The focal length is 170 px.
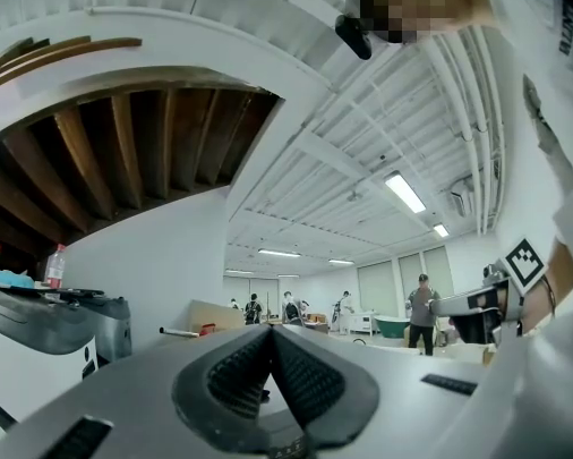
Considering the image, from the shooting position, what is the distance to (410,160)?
183.7 cm

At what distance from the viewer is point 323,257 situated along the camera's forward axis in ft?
16.280

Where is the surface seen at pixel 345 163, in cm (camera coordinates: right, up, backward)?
(62.1, 68.3, -170.5)

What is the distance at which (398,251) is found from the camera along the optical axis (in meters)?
4.775

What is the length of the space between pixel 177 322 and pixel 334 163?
7.141 ft

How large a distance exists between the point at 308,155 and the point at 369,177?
0.744 metres

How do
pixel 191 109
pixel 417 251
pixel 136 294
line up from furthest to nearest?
pixel 417 251 → pixel 136 294 → pixel 191 109

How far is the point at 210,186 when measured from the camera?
180.1cm

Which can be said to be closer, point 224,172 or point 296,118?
point 296,118

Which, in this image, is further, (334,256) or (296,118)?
(334,256)

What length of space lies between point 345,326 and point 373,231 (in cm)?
311.6

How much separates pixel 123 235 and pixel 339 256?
4.975 meters

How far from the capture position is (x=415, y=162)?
1.871m

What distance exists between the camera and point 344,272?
18.325ft

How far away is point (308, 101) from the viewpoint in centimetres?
102.8

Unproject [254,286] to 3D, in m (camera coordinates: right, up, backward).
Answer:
(-0.932, -1.665, -4.764)

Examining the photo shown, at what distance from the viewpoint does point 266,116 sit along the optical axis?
49.77 inches

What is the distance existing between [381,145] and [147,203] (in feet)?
8.095

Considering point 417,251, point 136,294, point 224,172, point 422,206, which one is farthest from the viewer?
point 417,251

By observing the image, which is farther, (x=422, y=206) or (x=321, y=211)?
(x=321, y=211)

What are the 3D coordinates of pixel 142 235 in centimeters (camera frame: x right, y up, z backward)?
(-134.8, -3.3, -127.7)

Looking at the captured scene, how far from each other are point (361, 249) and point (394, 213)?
1.972 m

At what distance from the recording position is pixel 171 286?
1.336 metres
